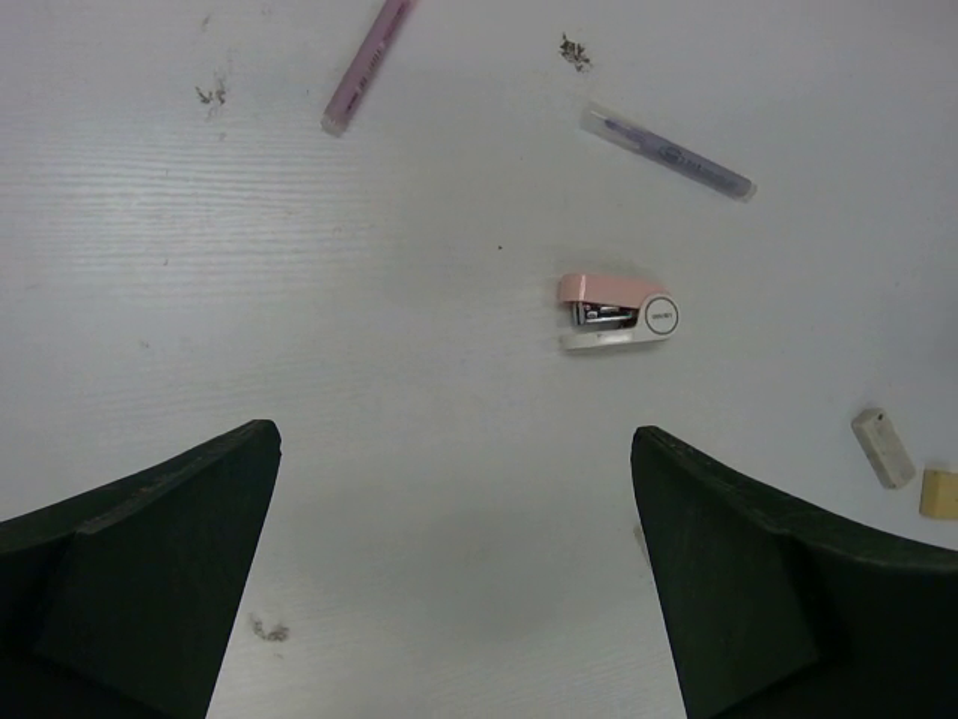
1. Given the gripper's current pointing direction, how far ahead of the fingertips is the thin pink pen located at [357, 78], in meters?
about 0.223 m
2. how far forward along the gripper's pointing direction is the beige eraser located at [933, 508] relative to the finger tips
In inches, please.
about 3.8 in
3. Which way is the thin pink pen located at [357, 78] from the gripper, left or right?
left
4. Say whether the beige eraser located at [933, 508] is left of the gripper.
no
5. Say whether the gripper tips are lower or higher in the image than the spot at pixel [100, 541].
higher
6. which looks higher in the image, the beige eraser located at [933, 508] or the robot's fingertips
the robot's fingertips
